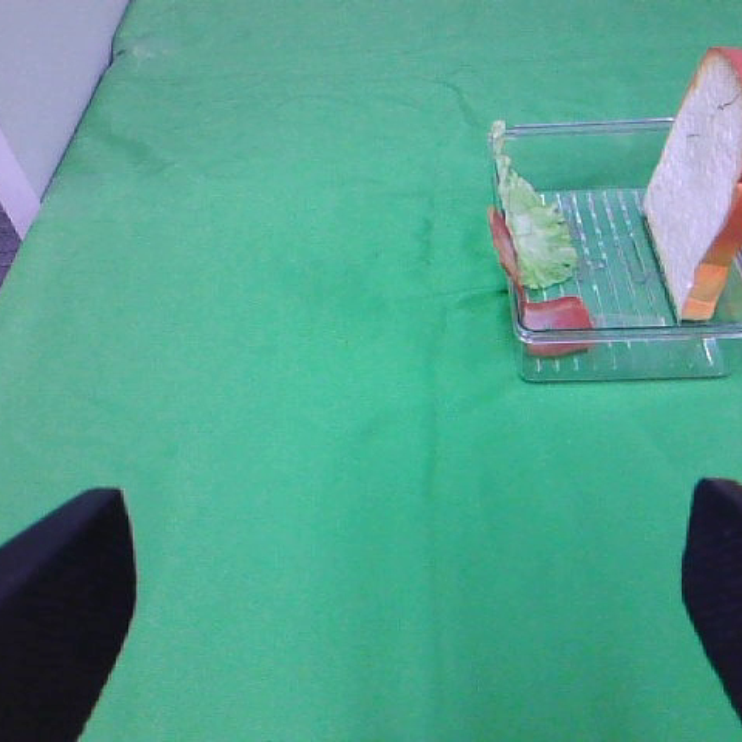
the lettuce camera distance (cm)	51.7
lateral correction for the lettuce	right
